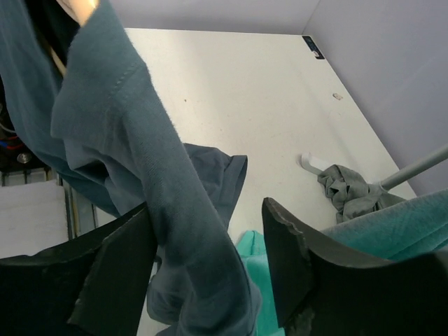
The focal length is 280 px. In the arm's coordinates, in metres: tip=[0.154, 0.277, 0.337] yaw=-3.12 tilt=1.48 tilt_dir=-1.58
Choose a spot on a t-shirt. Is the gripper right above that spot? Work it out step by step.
T-shirt: at (140, 161)
Where the gripper would land: (162, 297)
Error right in the picture ≈ -0.039 m
Error up in the picture ≈ -0.002 m
Picture right, in the arm's axes = (cos(yaw), sin(yaw)) = (cos(-3.12), sin(-3.12)) = (-1.000, -0.022)
Picture up, in the arm's axes = (-sin(yaw), cos(yaw)) = (0.022, -1.000)
Move = error right × picture right + error up × picture up = -0.039 × (-1.000, -0.022) + (-0.002) × (0.022, -1.000) = (0.039, 0.003) m
New position = tip + move = (0.154, 0.277) + (0.039, 0.003) = (0.193, 0.280) m
Distance to move = √(0.039² + 0.003²) = 0.039 m
Lined up (within 0.02 m)? 0.039 ≥ 0.02, so no
